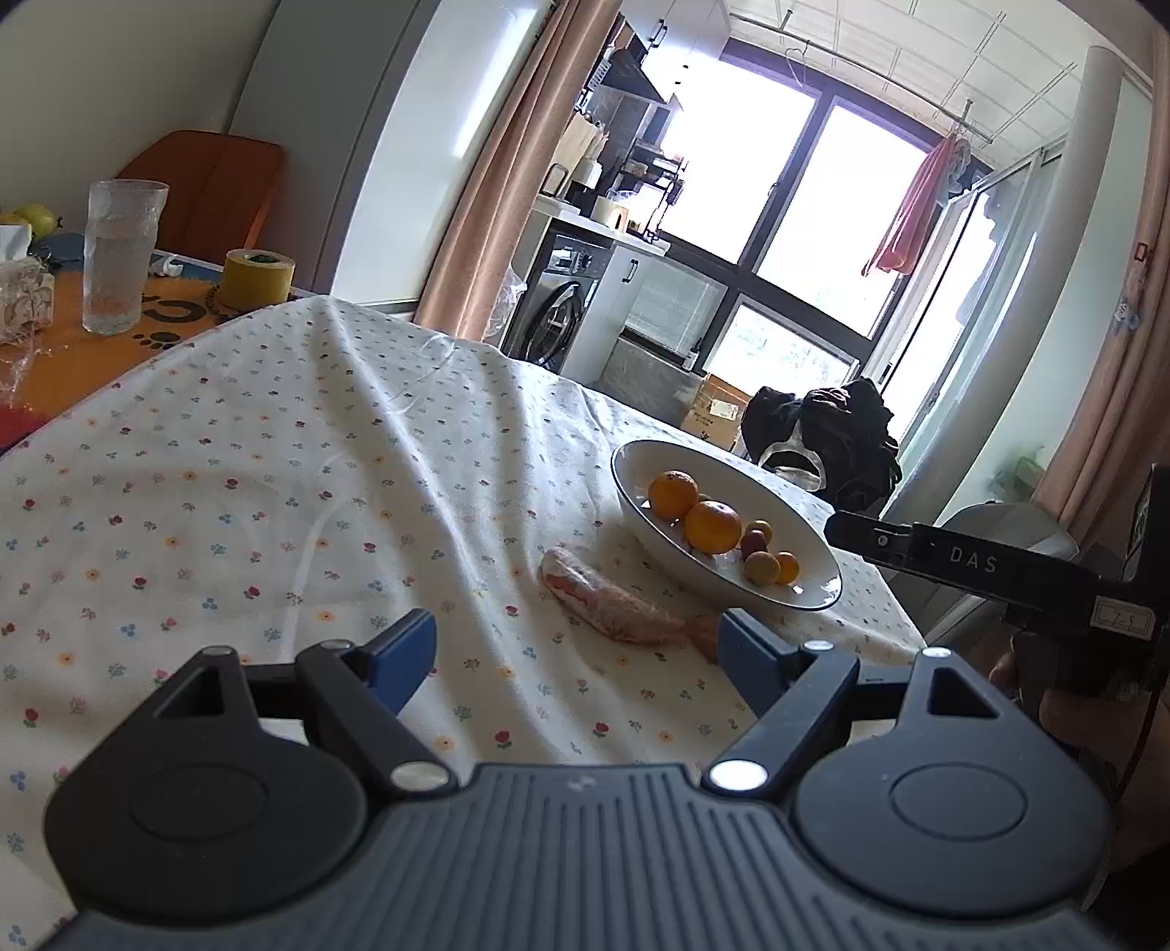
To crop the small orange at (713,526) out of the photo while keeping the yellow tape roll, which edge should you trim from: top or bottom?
Bottom.
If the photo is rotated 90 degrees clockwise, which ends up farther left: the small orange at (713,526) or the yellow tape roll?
The small orange.
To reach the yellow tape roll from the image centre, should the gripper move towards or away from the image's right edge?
Away from.
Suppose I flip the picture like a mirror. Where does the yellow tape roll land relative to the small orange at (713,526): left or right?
Right.
